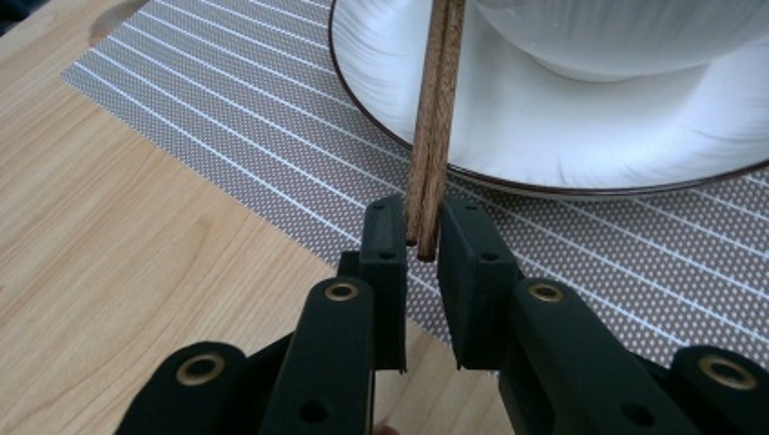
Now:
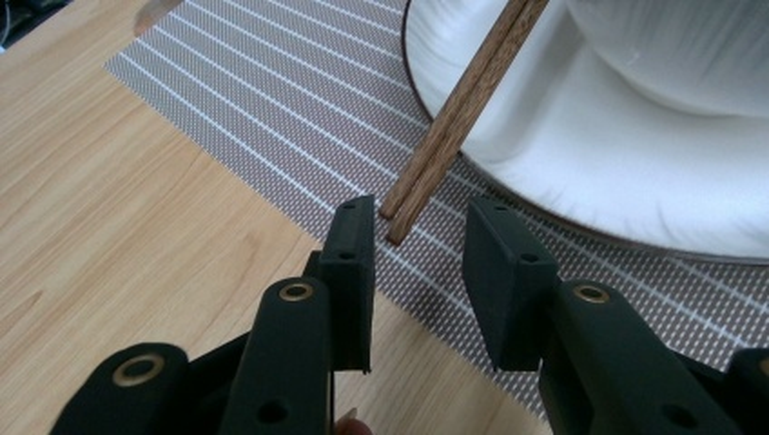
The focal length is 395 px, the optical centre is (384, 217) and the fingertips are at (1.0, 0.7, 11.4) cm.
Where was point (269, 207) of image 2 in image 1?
[219, 193]
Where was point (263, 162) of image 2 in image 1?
[214, 153]
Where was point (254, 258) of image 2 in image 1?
[206, 239]
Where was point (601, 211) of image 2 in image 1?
[511, 167]
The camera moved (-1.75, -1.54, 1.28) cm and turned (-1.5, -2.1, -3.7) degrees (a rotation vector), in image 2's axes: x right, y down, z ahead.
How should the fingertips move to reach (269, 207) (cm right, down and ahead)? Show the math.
Match in image 1: (219, 193)
Lens distortion: small
Without the rotation = (219, 193) rotated by (1.5, 2.1, 3.7) degrees = (238, 173)
Shift in y = 173 − 207 = -34 px
Pixels from centre = 173 − 217 = -44 px
Depth = (focal length × move down − pixels from centre × move ahead) ÷ shift = (395 × (-1.54) − (-44) × 1.28) ÷ (-34) = (-608.3 − (-56.32)) ÷ (-34) = -551.98 ÷ (-34) = 16.2 cm
Right of the camera = (x − centre x) × depth ÷ focal length = (269 − 384) × 16.2 ÷ 395 = -4.7 cm
Down from the camera = (y − centre y) × depth ÷ focal length = (207 − 217) × 16.2 ÷ 395 = -0.4 cm
From the fingertips = (right, down, depth) − fingertips = (-4.7, -0.4, 16.2) − (1.0, 0.7, 11.4) = (-5.7, -1.1, 4.8) cm
Is that point where the fingertips would close? no
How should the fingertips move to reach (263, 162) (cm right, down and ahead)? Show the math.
Match in image 1: (214, 153)
Lens distortion: small
Without the rotation = (214, 153) rotated by (1.5, 2.1, 3.7) degrees = (235, 133)
Shift in y = 133 − 162 = -29 px
Pixels from centre = 133 − 217 = -84 px
Depth = (focal length × move down − pixels from centre × move ahead) ÷ shift = (395 × (-1.54) − (-84) × 1.28) ÷ (-29) = (-608.3 − (-107.52)) ÷ (-29) = -500.78 ÷ (-29) = 17.3 cm
Right of the camera = (x − centre x) × depth ÷ focal length = (263 − 384) × 17.3 ÷ 395 = -5.3 cm
Down from the camera = (y − centre y) × depth ÷ focal length = (162 − 217) × 17.3 ÷ 395 = -2.4 cm
From the fingertips = (right, down, depth) − fingertips = (-5.3, -2.4, 17.3) − (1.0, 0.7, 11.4) = (-6.3, -3.1, 5.9) cm
Is that point where the fingertips would close? no
